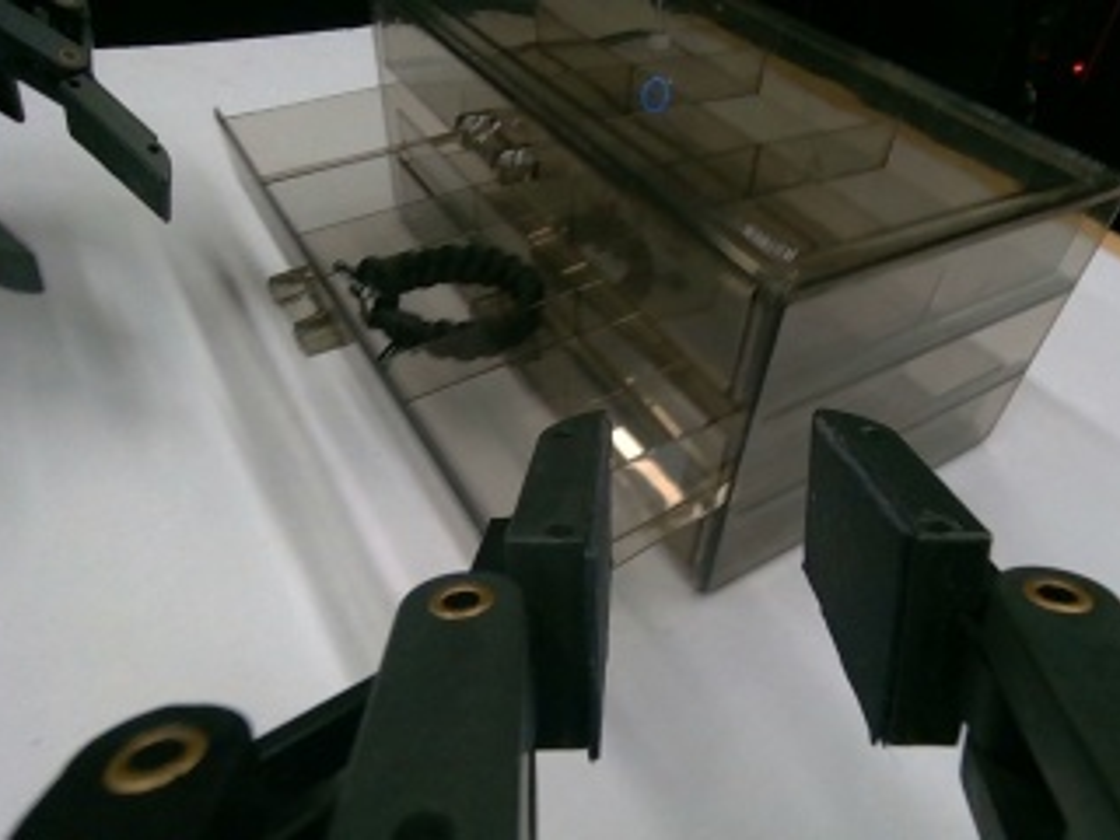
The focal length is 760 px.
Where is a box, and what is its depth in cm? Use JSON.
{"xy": [757, 236], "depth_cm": 16.2}
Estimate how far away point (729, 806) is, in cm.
17.7
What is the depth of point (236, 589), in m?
0.205
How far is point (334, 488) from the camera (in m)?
0.234
